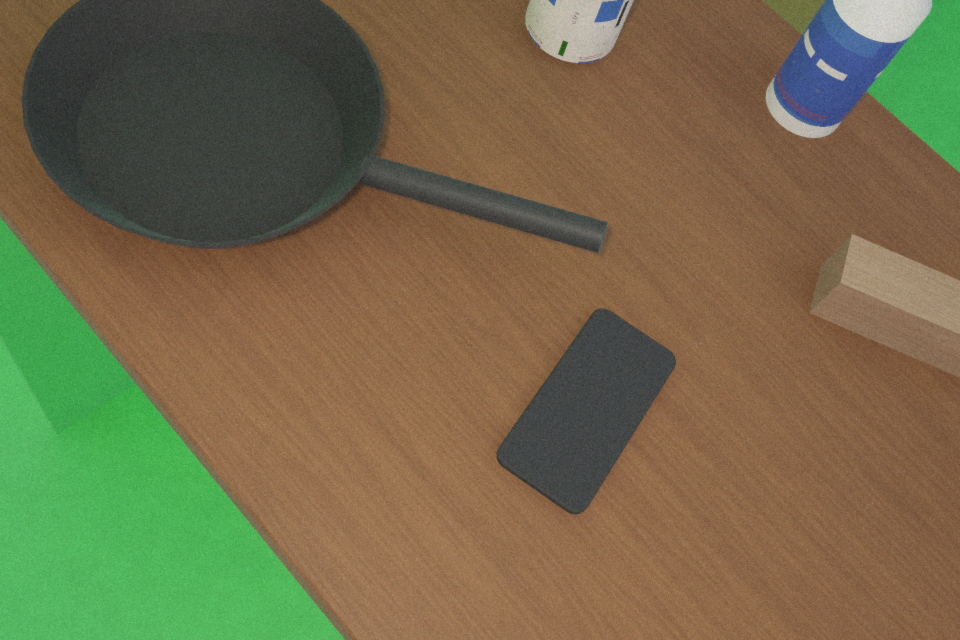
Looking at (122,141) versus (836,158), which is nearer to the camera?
(122,141)

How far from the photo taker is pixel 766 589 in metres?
0.643

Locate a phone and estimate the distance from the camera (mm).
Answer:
[586,411], 667 mm

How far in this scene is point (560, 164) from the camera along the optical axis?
0.766 metres

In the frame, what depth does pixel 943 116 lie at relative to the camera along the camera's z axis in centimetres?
217.0

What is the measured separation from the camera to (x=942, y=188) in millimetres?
826

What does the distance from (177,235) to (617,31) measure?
37.9 centimetres

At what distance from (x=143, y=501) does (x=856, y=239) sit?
1149 mm

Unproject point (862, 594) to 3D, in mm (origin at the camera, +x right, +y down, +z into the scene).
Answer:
(251, 180, 653)

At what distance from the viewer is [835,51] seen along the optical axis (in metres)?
0.746

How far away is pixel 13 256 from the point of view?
3.642 feet

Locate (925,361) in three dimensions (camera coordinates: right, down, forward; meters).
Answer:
(0.333, 0.031, 0.743)

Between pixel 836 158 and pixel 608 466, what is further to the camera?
pixel 836 158

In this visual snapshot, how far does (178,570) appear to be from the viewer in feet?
4.804

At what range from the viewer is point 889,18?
2.313 ft

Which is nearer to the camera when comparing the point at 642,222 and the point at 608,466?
the point at 608,466

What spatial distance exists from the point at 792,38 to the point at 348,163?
1.395 feet

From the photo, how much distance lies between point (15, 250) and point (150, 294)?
1.775 ft
